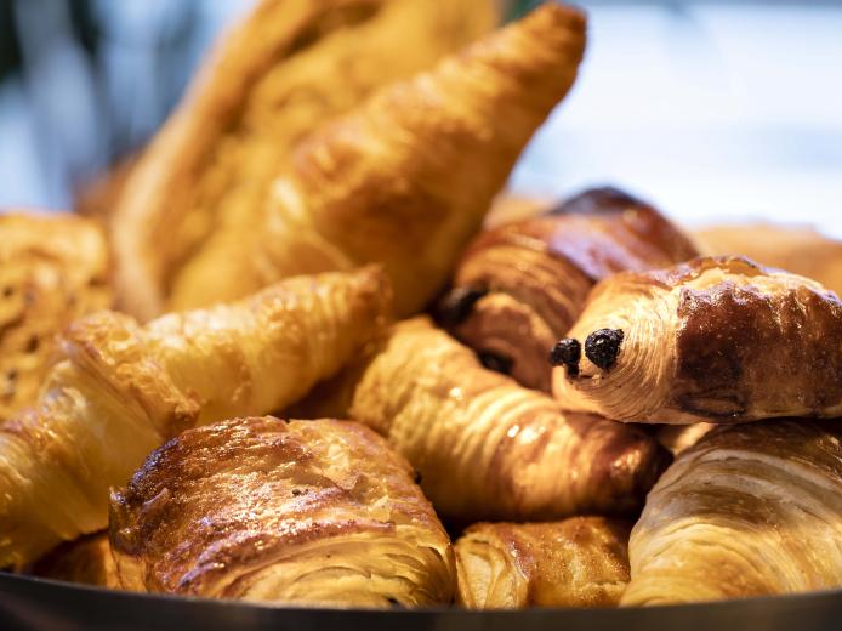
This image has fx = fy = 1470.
**Question:** From the camera, how far is the baked pastry at (403, 170)? A rough figure will do. Don't use digits.
**Answer:** Thirty-seven centimetres.

**Question:** Camera distance of the spot at pixel (323, 492)? A rough figure will do. Don't use digits.
**Answer:** Twenty-seven centimetres.

**Question:** what is distance of the spot at pixel (513, 296) to the camera
A rough figure will do. Don't use digits.
**Answer:** Thirty-five centimetres.

